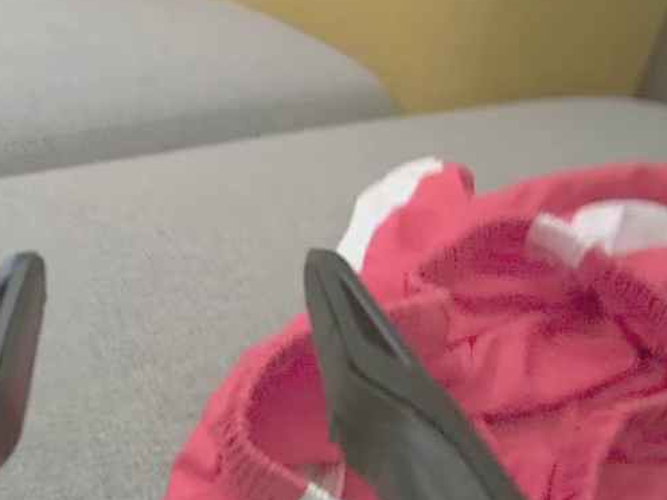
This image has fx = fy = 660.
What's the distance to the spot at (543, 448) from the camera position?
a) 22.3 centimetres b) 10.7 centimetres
a
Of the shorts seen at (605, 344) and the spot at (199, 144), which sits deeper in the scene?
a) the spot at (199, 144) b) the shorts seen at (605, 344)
a
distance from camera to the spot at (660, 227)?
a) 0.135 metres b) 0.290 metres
b
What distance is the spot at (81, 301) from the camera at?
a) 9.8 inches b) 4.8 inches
a
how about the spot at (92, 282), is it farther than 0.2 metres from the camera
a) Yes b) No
a
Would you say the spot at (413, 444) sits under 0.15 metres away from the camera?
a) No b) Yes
b
